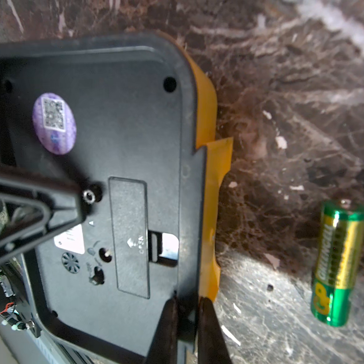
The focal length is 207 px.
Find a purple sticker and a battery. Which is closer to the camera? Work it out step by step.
Purple sticker: pixel (54, 123), depth ≈ 10.0 cm
Battery: pixel (338, 264), depth ≈ 7.9 cm
Compare the depths: 7.9 < 10.0
Closer: battery
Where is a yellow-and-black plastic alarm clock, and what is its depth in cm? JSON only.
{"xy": [97, 128], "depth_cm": 9.3}
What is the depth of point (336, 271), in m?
0.079
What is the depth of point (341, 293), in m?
0.081
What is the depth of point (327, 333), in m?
0.100
